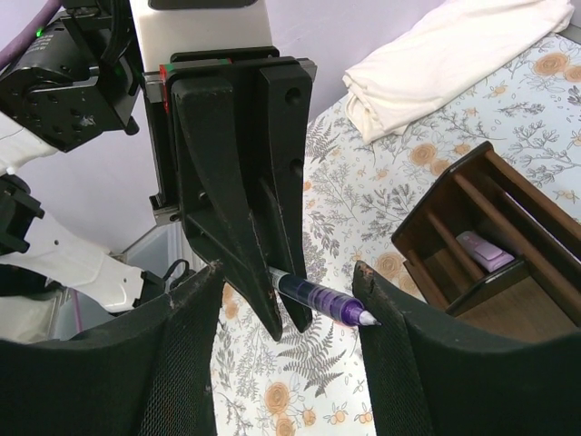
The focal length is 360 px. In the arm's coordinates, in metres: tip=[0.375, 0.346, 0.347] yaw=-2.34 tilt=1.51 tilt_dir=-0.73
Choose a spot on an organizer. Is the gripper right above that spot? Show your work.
Organizer: pixel (527, 302)
Spot straight below the gripper: (296, 274)
Error right in the picture ~ 0.086 m
Error up in the picture ~ 0.049 m (measured in the arm's xy plane; from this camera angle, the point appears below the landing spot)
Picture right, in the arm's axes = (cos(yaw), sin(yaw)) = (cos(-2.34), sin(-2.34)) = (-0.696, -0.718)
Picture up, in the arm's axes = (-sin(yaw), cos(yaw)) = (0.718, -0.696)
Move = error right * picture right + error up * picture up = 0.086 * (-0.696, -0.718) + 0.049 * (0.718, -0.696) = (-0.025, -0.096) m
Goal = tip + move = (0.375, 0.346) + (-0.025, -0.096) = (0.350, 0.250) m
Distance to move = sqrt((-0.025)**2 + (-0.096)**2) = 0.099 m
Lined up (within 0.02 m)? 0.099 >= 0.02, so no
